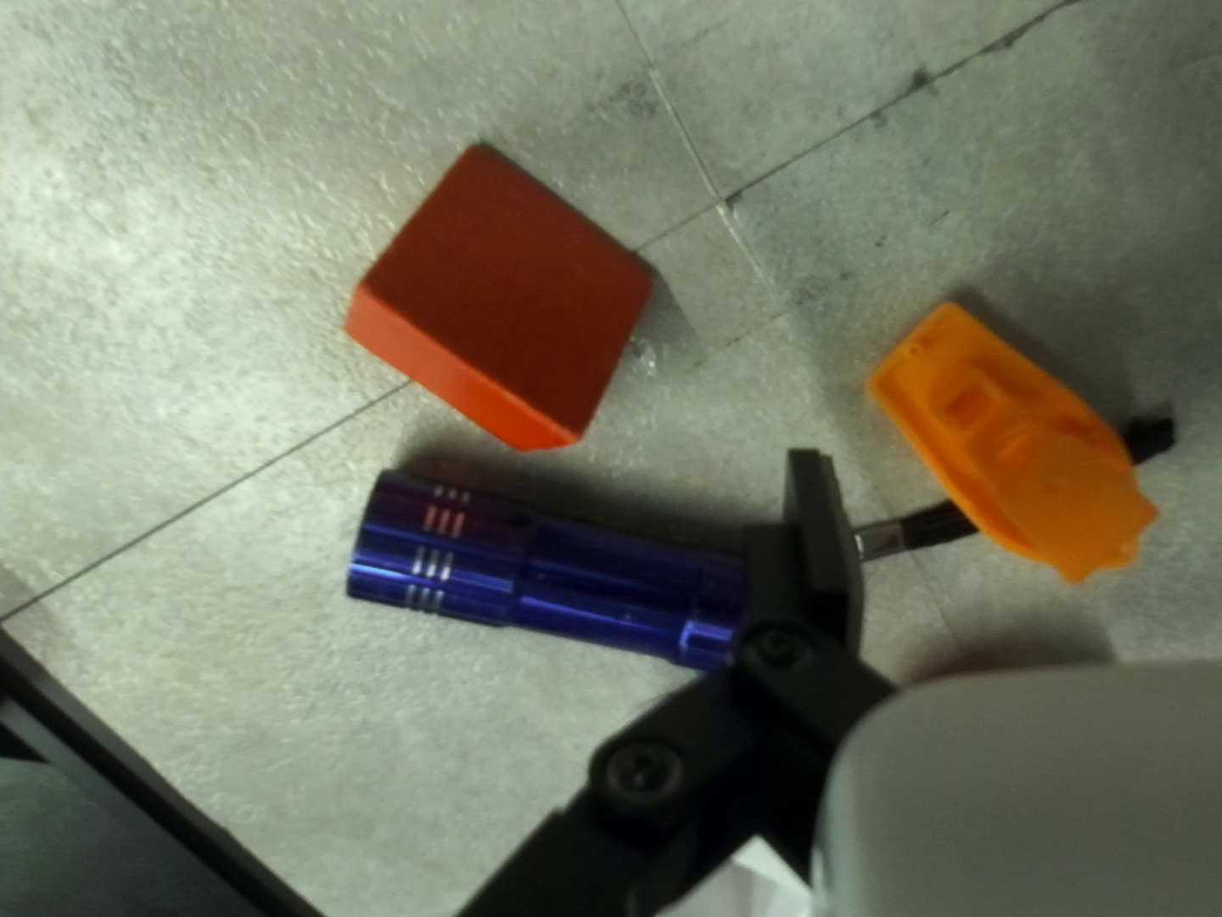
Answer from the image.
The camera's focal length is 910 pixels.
longest dimension the orange toy
Tell me briefly.
=> It measures roughly 5.8 cm.
will need to grip the orange toy, how wide is it
Tell me briefly.
=> Maybe 2.9 cm.
Not the pixel distance, the real one: how far is the orange toy seen at (x=1013, y=445) from the table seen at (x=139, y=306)? Tell me briefly.
=> About 15.6 cm.
What's the camera's distance to the table? Tell me briefly.
=> I'd say 16.3 cm.
